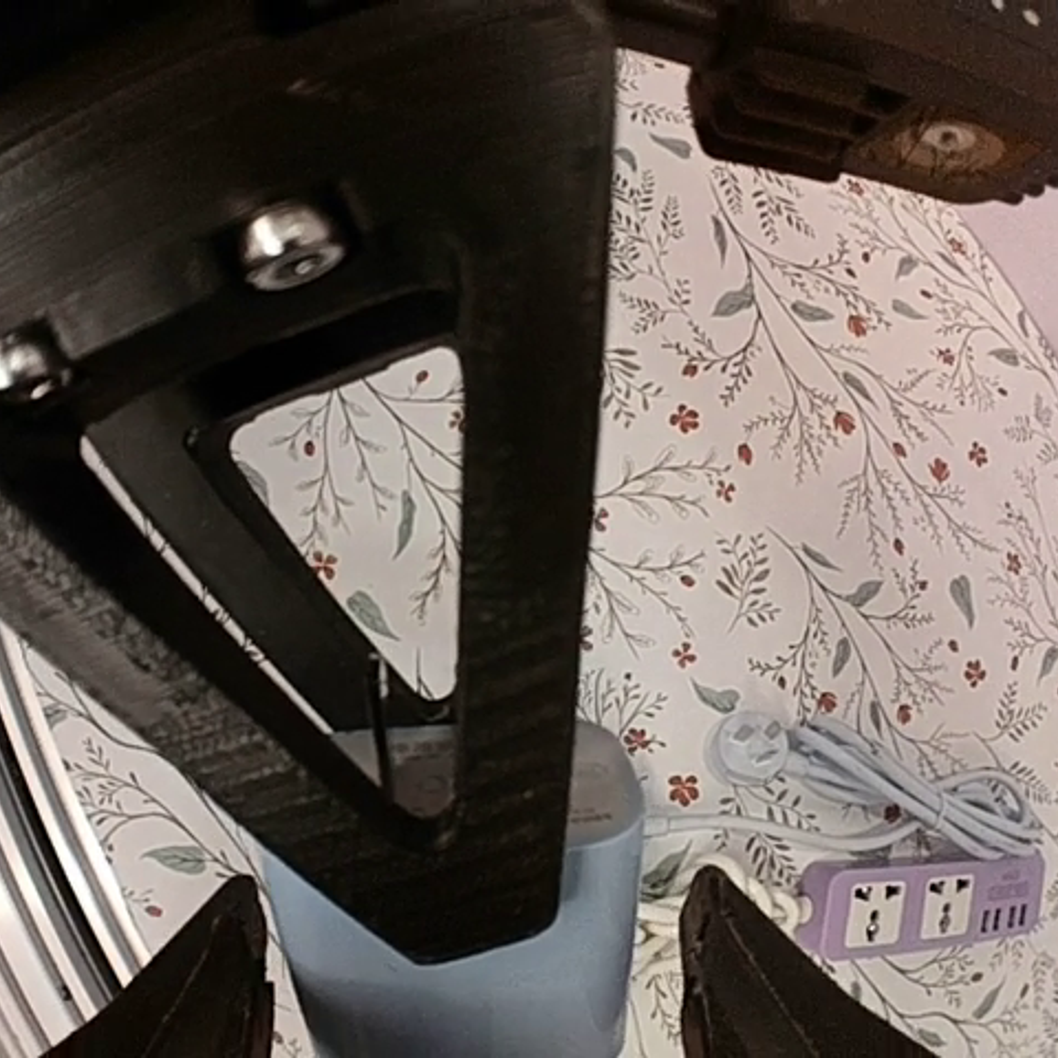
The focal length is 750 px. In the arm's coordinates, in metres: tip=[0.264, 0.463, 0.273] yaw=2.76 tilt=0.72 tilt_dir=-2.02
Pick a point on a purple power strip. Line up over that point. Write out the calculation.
Purple power strip: pixel (913, 904)
Spot straight below the gripper: (472, 912)
Gap right in the image ≈ 0.241 m
Gap up in the image ≈ -0.081 m
Image right, in the arm's axes = (cos(yaw), sin(yaw)) = (cos(2.76), sin(2.76)) = (-0.928, 0.372)
Image up, in the arm's axes = (-sin(yaw), cos(yaw)) = (-0.372, -0.928)
Move = gap right × image right + gap up × image up = 0.241 × (-0.928, 0.372) + (-0.081) × (-0.372, -0.928) = (-0.194, 0.165) m
Goal = tip + move = (0.264, 0.463) + (-0.194, 0.165) = (0.070, 0.628) m
Length of the move = √((-0.194)² + 0.165²) = 0.255 m
Lined up before the move (within 0.02 m)? 0.255 ≥ 0.02, so no
